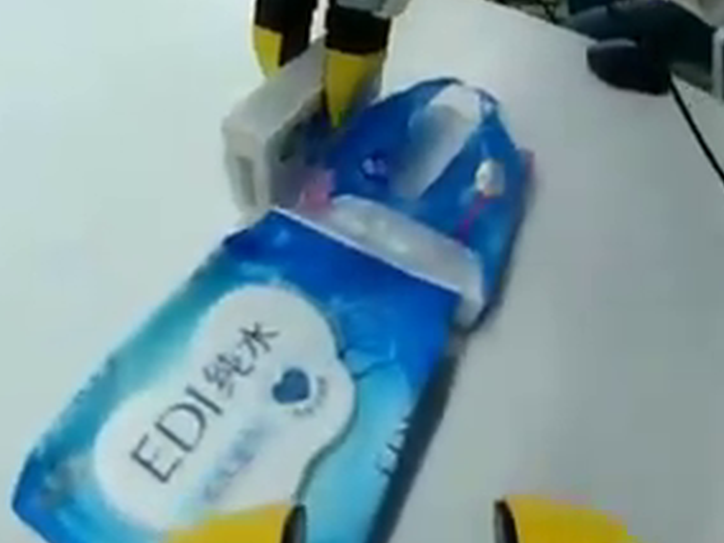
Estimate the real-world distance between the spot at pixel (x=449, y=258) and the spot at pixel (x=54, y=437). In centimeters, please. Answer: 18.3 cm.
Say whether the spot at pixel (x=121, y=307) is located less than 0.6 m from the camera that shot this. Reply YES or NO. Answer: YES.
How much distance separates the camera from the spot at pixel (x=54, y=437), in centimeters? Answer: 16.8 cm.
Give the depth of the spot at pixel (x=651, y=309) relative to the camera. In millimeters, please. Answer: 278 mm.
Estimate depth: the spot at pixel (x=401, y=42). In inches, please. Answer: 17.1 in.
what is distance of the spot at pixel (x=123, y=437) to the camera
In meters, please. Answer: 0.174 m.
